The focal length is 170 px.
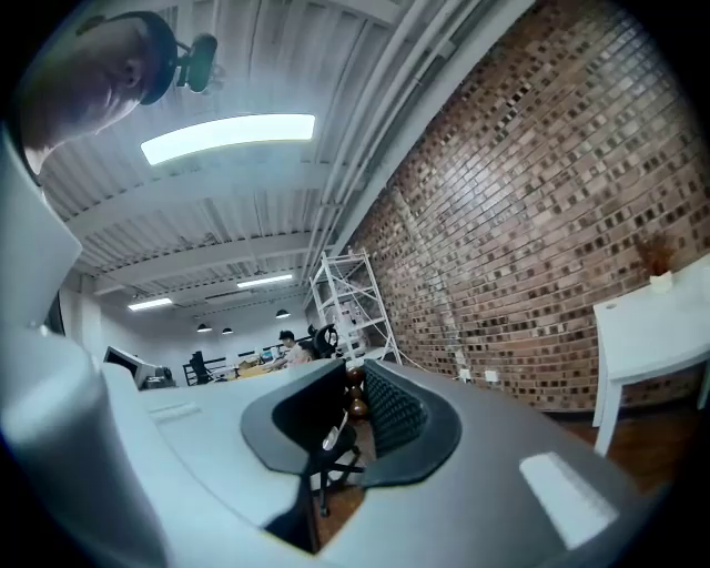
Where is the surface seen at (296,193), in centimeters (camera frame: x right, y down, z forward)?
(-81.8, -118.2, 215.3)

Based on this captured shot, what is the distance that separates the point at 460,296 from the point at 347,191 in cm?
166.6

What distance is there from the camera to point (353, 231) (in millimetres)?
2498

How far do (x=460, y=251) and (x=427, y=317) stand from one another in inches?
27.24

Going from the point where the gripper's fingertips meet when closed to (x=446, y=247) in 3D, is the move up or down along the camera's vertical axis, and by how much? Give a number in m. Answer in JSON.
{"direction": "up", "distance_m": 0.286}

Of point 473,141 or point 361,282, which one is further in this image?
point 361,282

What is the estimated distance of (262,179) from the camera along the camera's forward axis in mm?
1522

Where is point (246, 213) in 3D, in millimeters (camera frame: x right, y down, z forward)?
(-1590, -947, 2145)

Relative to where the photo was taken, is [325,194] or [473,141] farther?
[325,194]

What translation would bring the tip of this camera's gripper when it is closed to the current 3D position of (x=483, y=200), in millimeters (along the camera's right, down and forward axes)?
(825, -551, 766)

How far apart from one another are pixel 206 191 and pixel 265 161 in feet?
2.33

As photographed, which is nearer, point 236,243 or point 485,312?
point 485,312

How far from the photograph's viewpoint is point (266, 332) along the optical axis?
3.80 metres

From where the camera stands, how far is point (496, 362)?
0.92 metres

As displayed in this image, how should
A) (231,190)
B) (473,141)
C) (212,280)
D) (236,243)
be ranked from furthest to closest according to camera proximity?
(212,280) → (236,243) → (231,190) → (473,141)

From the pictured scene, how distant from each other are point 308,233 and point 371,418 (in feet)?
10.98

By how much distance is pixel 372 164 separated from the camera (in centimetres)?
178.2

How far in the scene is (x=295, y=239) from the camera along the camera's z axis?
304.5 cm

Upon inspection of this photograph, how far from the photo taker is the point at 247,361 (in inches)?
81.25

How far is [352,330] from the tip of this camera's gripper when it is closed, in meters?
1.93

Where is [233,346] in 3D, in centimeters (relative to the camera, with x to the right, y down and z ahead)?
(-298.0, 168.7, 344.7)

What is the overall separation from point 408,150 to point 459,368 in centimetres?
197.5

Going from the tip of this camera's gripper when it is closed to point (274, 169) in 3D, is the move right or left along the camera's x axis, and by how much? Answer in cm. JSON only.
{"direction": "left", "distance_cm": 88.6}

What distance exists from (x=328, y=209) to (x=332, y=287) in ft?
3.67

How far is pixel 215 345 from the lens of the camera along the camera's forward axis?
330.1 centimetres

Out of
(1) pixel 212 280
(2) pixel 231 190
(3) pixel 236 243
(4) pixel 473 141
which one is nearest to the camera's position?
(4) pixel 473 141

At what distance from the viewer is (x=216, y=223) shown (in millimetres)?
2043
